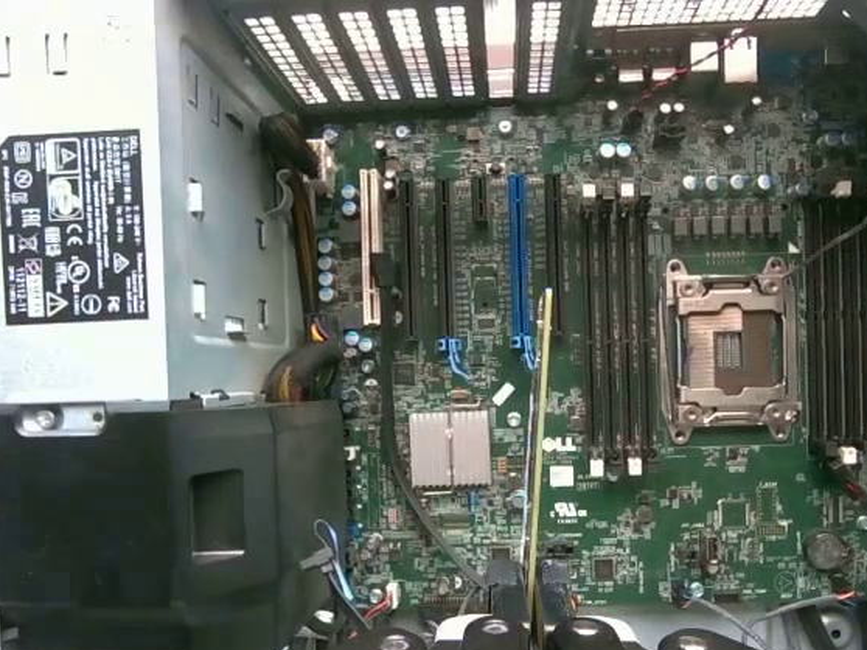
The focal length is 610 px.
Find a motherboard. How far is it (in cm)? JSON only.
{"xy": [676, 213], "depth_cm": 34.4}
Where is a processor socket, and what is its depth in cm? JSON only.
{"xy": [729, 325], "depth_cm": 34.1}
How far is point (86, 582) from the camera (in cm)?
20.6
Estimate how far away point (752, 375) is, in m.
0.341
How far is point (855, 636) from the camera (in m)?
0.361
